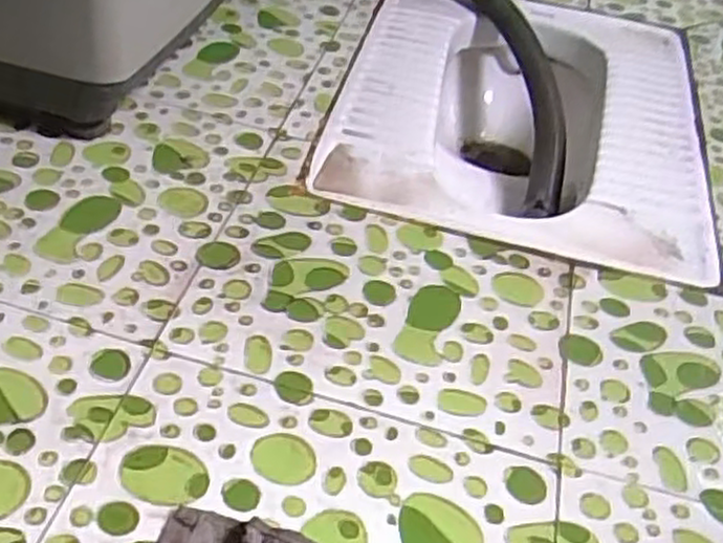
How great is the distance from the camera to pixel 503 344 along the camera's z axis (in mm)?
635

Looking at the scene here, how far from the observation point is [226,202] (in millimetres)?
711

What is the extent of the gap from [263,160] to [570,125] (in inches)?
18.08

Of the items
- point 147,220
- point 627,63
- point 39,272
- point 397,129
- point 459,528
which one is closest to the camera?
point 459,528

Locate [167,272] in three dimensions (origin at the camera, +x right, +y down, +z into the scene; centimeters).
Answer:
(-15.8, 0.0, 64.0)

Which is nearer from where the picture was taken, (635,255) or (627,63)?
(635,255)

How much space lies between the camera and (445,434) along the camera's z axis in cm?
56.1

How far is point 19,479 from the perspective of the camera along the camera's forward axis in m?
0.491

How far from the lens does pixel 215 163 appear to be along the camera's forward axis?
750mm

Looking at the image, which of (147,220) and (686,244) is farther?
(686,244)

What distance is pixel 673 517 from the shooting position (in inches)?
21.11

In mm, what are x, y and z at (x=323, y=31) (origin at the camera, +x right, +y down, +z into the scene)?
(-47, -294, 969)

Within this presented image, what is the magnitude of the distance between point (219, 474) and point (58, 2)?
400mm

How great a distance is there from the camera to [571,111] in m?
1.045

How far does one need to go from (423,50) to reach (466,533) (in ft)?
2.078

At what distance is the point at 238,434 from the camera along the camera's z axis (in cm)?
53.5

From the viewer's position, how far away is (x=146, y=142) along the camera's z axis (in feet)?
2.469

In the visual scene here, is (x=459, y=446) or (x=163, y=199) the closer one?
(x=459, y=446)

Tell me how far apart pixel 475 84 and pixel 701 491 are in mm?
695

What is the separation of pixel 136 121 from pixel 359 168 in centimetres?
22.4

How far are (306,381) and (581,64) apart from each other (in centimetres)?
69.2

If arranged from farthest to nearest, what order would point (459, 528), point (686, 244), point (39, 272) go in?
1. point (686, 244)
2. point (39, 272)
3. point (459, 528)

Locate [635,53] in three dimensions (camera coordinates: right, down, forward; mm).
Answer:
(354, -281, 1040)
